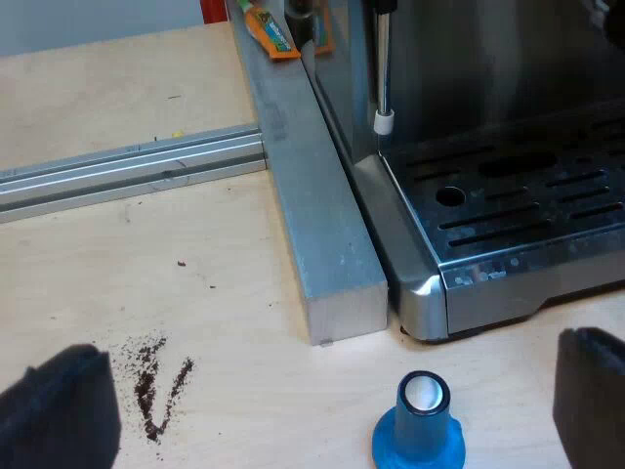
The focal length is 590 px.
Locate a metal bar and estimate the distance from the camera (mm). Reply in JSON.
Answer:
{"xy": [312, 215], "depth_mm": 398}

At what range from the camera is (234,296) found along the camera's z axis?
0.421 metres

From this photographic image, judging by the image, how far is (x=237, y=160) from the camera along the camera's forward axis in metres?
0.501

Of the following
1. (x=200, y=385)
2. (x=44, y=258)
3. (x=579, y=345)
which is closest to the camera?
(x=579, y=345)

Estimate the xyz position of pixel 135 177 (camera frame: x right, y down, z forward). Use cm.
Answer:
(-15.3, -6.0, 49.1)

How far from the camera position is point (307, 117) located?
47.3 cm

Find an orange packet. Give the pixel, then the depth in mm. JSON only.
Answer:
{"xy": [270, 29], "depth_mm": 547}

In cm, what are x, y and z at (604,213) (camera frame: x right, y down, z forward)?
(17.6, -2.2, 37.1)

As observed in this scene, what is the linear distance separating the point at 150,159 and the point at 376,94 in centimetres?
20.3

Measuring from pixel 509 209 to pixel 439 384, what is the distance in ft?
0.475

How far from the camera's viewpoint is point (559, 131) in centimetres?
42.9

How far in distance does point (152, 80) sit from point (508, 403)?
47.9cm

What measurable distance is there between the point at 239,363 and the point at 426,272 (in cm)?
13.3

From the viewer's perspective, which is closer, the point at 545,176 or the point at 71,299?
the point at 545,176

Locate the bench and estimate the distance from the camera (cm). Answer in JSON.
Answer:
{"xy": [146, 284], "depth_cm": 43.4}

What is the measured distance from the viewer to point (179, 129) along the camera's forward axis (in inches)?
22.14

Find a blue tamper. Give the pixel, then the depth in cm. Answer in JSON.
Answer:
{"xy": [421, 430], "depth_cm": 28.7}

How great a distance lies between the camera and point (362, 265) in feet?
1.197

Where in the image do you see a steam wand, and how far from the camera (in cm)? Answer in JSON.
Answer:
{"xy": [383, 68], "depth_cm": 37.0}

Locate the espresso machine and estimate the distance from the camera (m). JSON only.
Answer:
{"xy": [421, 226], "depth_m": 0.374}

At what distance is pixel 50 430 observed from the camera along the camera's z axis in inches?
3.70

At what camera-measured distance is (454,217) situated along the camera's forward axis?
37.8 centimetres
